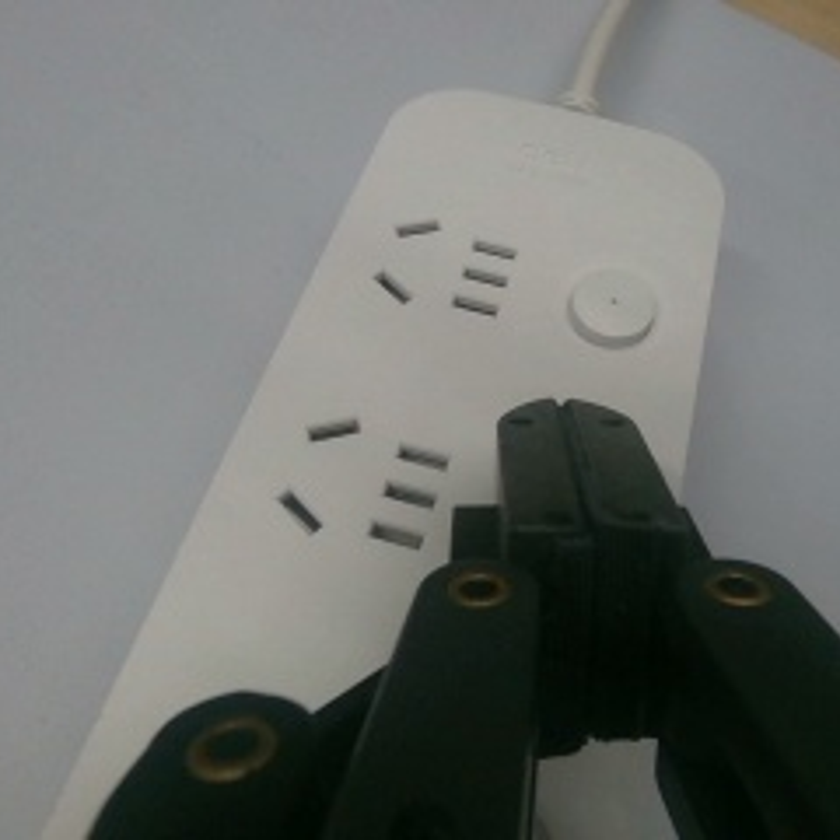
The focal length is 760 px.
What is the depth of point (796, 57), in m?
0.21
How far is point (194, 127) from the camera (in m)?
0.19
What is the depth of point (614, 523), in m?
0.07
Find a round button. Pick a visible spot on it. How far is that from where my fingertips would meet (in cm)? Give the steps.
Where the fingertips would meet: at (535, 463), depth ≈ 11.2 cm
Round button: at (614, 306), depth ≈ 12.7 cm
Ahead = object depth - fingertip depth = 12.7 - 11.2 = 1.5 cm
Right of the fingertips ≈ 1.4 cm
Down from the fingertips ≈ -2.5 cm
Distance = √(ahead² + right² + down²) = √(1.5² + 1.4² + (-2.5)²) = 3.2 cm
